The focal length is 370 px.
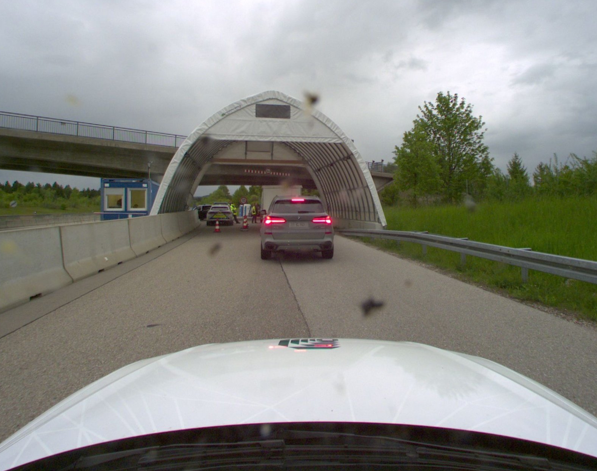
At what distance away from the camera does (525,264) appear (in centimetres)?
613

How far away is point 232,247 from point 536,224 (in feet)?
30.3

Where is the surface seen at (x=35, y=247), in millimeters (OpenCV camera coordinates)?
(-4634, 190, 6585)

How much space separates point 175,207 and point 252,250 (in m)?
11.2

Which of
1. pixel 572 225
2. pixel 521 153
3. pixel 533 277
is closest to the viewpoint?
pixel 533 277

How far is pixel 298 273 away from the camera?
8212 mm

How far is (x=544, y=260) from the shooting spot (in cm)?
582

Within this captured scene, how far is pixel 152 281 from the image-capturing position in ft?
24.3

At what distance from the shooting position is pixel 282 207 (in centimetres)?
942

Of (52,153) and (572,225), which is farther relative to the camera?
(52,153)

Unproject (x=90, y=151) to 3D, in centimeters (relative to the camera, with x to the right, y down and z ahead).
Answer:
(-1706, -685, 2975)

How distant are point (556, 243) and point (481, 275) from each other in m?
1.82

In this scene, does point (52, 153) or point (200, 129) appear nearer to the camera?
point (200, 129)

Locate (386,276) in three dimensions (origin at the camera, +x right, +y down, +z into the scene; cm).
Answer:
(183, 82, 769)

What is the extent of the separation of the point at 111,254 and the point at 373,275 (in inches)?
259

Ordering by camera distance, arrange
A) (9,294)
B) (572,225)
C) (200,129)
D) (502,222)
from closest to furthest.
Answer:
(9,294) → (572,225) → (502,222) → (200,129)

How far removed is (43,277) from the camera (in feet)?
22.0

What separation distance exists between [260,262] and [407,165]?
20.5 metres

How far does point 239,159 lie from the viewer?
26.0 meters

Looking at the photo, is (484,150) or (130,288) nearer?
(130,288)

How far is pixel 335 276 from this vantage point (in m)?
7.61

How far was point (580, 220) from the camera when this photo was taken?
8643mm

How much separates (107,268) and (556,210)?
12.3m
